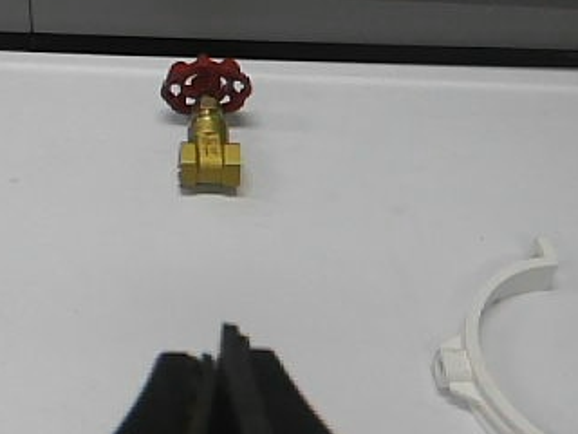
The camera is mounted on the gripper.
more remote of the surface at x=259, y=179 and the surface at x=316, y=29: The surface at x=316, y=29.
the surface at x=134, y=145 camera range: 507 millimetres.
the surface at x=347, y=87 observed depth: 571 millimetres.
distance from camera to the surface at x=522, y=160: 542 millimetres.
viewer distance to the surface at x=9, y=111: 512 millimetres.
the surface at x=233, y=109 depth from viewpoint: 524 millimetres.
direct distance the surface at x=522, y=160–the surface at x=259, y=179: 161 millimetres.
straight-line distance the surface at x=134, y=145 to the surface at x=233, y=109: 63 millimetres.
